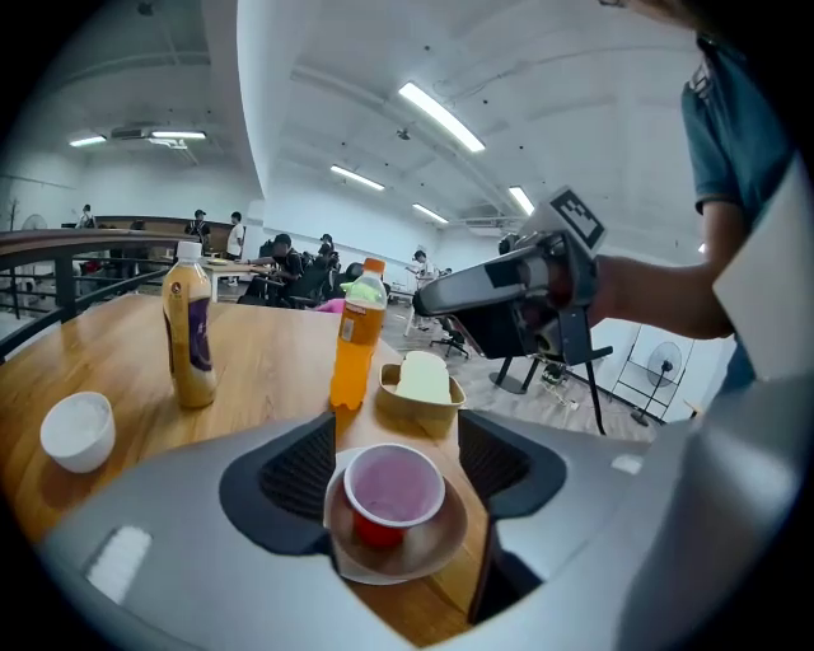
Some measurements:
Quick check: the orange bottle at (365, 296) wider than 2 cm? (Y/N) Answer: Y
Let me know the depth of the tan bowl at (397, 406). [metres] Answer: 0.313 m
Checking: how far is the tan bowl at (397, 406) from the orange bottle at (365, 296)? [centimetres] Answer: 19.1 cm
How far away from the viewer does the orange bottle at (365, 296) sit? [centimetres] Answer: 26.4 cm
